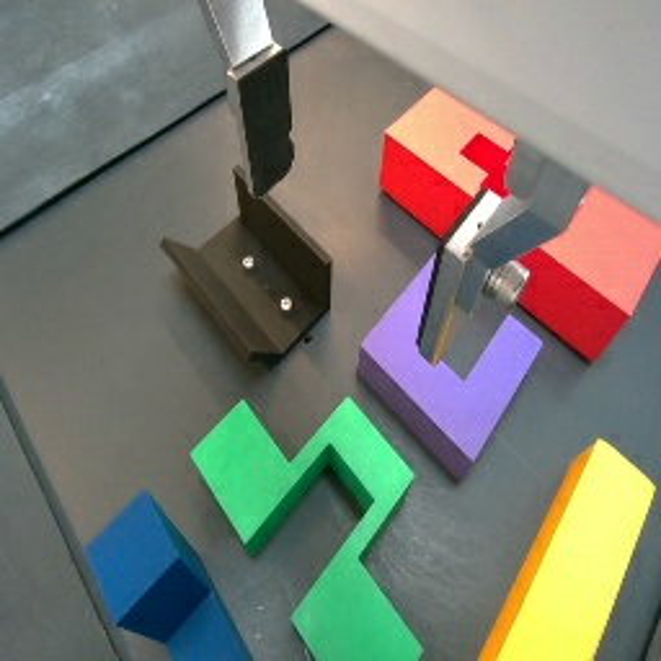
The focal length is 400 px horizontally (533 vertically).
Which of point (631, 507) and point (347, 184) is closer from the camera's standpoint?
point (631, 507)

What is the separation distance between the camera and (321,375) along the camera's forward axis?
1.064 feet

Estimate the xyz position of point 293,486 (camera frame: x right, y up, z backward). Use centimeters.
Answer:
(-1.9, -7.5, -25.8)

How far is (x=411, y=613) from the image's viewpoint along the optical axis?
0.824 feet

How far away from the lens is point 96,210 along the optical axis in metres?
0.405

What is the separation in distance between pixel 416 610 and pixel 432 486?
62 millimetres

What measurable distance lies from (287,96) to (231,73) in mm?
26

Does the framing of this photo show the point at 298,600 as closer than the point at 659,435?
Yes

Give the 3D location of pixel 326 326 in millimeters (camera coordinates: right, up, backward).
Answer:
(3, 2, -345)

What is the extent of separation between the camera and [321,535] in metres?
0.271

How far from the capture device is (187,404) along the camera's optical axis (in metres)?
0.312

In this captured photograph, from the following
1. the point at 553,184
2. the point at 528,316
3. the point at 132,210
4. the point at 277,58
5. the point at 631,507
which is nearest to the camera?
the point at 553,184

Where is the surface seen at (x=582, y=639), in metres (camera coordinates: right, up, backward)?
(0.138, -0.124, -0.213)

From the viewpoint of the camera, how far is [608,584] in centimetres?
22.4

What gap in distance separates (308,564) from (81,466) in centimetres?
17.3

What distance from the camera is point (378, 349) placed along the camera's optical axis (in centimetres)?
30.0

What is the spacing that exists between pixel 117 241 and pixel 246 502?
25.0cm

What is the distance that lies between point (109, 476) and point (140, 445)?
0.083 ft

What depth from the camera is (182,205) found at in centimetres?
40.9

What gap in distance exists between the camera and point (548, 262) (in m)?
0.313

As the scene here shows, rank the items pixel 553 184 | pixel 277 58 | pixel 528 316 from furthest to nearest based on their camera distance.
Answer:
1. pixel 528 316
2. pixel 277 58
3. pixel 553 184

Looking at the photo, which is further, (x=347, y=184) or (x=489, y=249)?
(x=347, y=184)

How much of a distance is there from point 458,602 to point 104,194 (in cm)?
42.3
